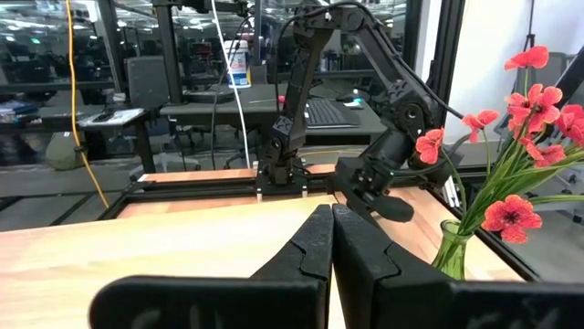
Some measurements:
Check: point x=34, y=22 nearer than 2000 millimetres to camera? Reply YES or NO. NO
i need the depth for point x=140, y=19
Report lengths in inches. 127.8
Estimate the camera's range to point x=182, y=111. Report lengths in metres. 1.052
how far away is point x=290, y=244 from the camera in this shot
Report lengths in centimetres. 7.4
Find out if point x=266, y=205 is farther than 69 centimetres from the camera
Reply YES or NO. NO
